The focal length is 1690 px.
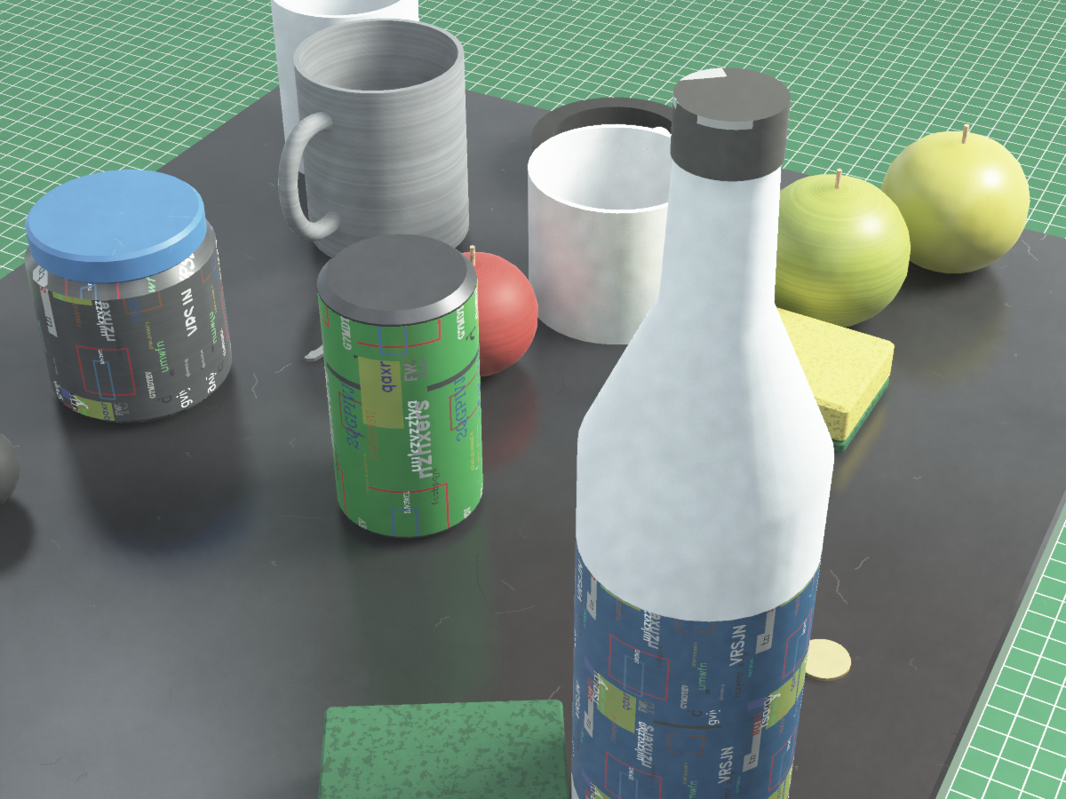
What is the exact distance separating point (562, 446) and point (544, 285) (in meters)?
0.104

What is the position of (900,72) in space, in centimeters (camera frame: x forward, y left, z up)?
(293.0, -63.8, 56.8)

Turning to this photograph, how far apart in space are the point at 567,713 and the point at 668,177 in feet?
1.102

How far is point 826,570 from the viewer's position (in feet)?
2.391

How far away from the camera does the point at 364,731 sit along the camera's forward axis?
612 mm

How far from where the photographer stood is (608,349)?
2.821 feet

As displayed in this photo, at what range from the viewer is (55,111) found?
111.16 inches

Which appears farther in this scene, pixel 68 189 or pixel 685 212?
pixel 68 189

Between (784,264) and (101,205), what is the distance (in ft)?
1.085

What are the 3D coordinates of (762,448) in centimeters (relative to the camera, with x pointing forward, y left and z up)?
(46.8, -6.4, -1.4)

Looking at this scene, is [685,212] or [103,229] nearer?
[685,212]

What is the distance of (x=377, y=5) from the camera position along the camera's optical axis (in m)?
1.010

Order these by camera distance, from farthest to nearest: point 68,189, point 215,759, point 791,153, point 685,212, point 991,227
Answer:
1. point 791,153
2. point 991,227
3. point 68,189
4. point 215,759
5. point 685,212

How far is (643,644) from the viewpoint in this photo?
0.505 metres

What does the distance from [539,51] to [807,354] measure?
2274 millimetres

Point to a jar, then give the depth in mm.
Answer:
(128, 295), 763 mm

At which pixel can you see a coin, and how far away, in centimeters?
(827, 660), 68.3 centimeters

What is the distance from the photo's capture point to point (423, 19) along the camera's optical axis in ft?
10.197

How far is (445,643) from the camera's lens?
0.695 metres
